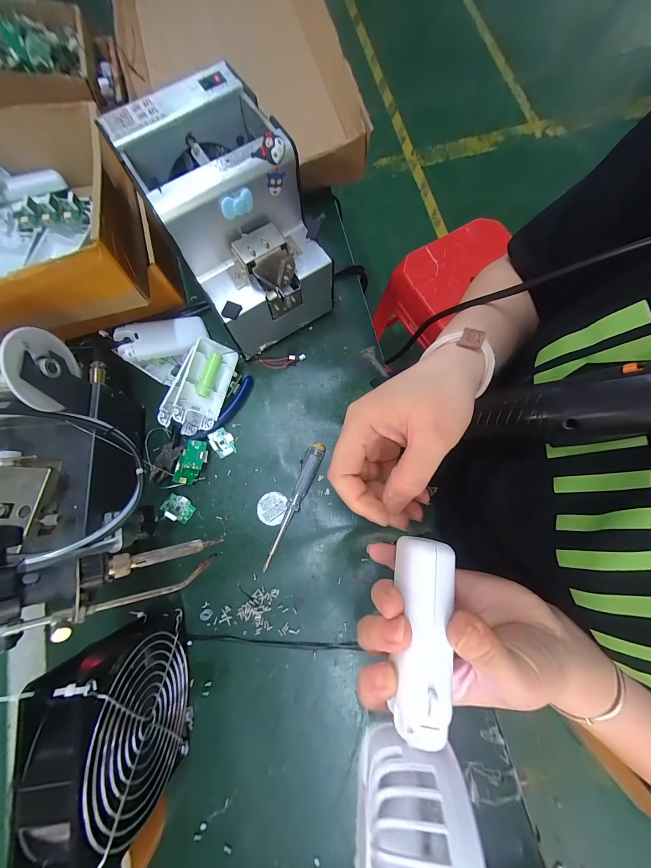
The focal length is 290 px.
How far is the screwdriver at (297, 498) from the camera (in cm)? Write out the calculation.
Opposite edges: (319, 442), (264, 572)
Physical size across the line of sight ≈ 14.9 cm
Size in the image = √((319 − 264)² + (572 − 442)²) = 141 px
Depth = focal length × physical size / size in the image = 290 × 14.9 / 141 = 30.6 cm
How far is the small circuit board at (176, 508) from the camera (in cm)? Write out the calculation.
Opposite edges: (165, 500), (190, 518)
Physical size across the line of sight ≈ 3.3 cm
Size in the image = √((190 − 165)² + (518 − 500)²) = 31 px
Depth = focal length × physical size / size in the image = 290 × 3.3 / 31 = 30.9 cm
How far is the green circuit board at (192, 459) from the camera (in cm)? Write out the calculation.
Opposite edges: (203, 441), (178, 484)
Physical size across the line of sight ≈ 5.4 cm
Size in the image = √((203 − 178)² + (484 − 441)²) = 50 px
Depth = focal length × physical size / size in the image = 290 × 5.4 / 50 = 31.3 cm
